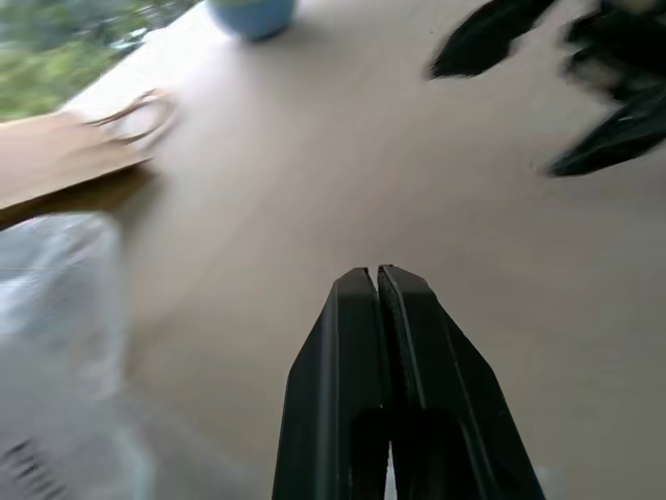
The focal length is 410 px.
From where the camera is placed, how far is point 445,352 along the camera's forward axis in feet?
0.214

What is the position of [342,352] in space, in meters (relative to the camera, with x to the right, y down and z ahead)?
(0.002, 0.015, 0.063)

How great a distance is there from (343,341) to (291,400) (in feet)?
0.040

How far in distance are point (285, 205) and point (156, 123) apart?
0.703 feet

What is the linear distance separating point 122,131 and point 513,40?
408 millimetres

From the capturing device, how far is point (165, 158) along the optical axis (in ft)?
1.357

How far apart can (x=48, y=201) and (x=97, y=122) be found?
0.157 m

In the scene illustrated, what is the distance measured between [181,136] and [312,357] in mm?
417

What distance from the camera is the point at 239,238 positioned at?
335 mm

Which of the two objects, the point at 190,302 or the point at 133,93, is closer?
the point at 190,302

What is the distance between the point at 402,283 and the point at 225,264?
0.260m

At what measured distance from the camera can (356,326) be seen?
0.225ft

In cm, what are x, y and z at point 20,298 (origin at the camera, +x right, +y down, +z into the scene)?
(-17.4, 2.5, 22.7)

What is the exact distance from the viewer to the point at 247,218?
345 millimetres

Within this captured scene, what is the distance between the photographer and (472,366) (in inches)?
2.54

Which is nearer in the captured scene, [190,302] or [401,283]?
[401,283]

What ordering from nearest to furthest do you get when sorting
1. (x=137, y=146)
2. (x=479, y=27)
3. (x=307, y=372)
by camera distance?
(x=307, y=372) < (x=479, y=27) < (x=137, y=146)

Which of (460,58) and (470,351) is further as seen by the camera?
(460,58)

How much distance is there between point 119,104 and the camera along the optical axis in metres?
0.487

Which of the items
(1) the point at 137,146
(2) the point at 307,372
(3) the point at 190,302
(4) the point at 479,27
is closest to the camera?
(2) the point at 307,372

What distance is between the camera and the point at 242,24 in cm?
50.0

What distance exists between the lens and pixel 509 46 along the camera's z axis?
0.683 ft

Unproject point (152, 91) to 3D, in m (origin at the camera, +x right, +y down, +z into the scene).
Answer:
(-0.217, -0.195, 0.492)
